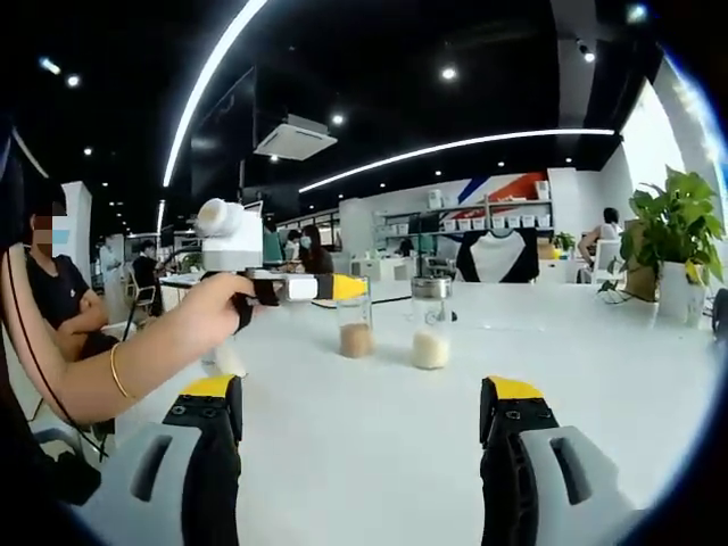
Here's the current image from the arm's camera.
Between the surface at (x=221, y=280) and the surface at (x=520, y=185), which is further from where the shot was taken?

surface at (x=520, y=185)

Between the surface at (x=282, y=405) and the surface at (x=497, y=283), which is further from where the shot was taken?

surface at (x=497, y=283)

Between the surface at (x=311, y=440) and the surface at (x=476, y=288), which is further from where the shot was taken?

surface at (x=476, y=288)

How far is the surface at (x=445, y=126) from where the picture was taken? Measure in centimeters.

320.7

